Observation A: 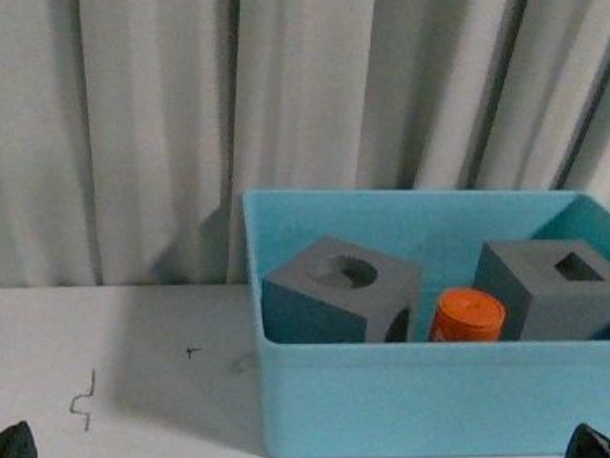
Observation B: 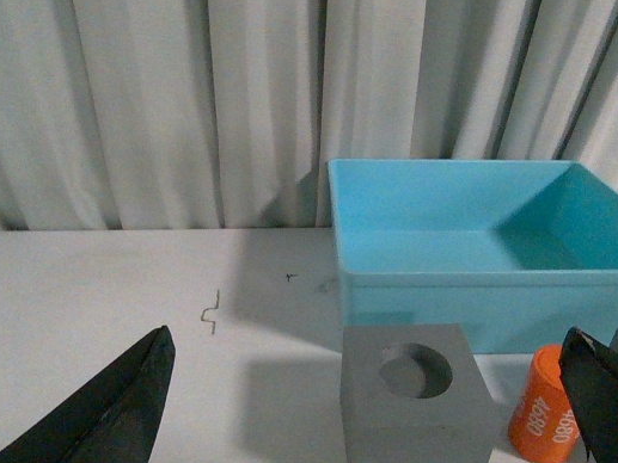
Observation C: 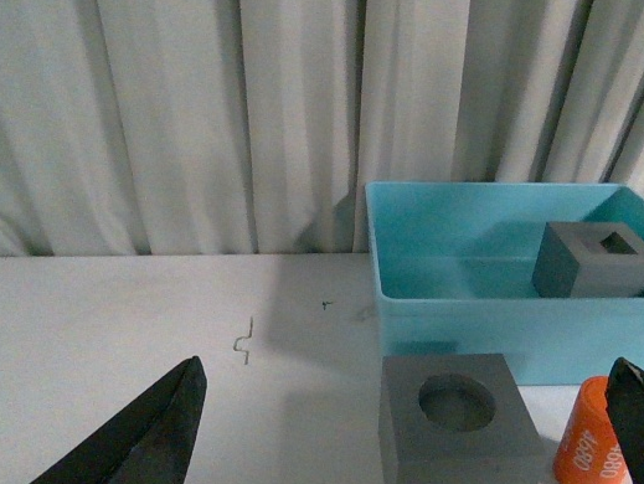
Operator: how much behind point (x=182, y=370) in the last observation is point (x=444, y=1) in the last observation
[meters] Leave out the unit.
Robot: 0.381
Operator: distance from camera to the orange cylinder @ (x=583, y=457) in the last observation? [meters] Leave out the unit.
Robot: 0.317
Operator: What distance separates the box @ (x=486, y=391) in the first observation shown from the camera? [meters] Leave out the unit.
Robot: 0.415
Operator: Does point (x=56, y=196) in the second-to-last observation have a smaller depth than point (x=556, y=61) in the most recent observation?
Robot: no
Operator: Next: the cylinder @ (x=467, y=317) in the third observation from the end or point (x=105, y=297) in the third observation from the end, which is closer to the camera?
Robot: cylinder @ (x=467, y=317) in the third observation from the end
